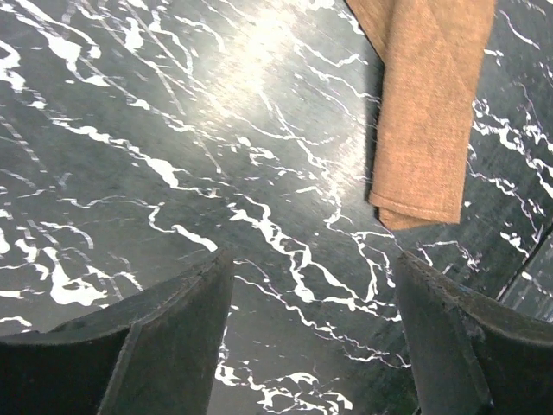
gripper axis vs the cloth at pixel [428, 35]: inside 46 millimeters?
no
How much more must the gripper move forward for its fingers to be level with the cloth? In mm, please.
201 millimeters
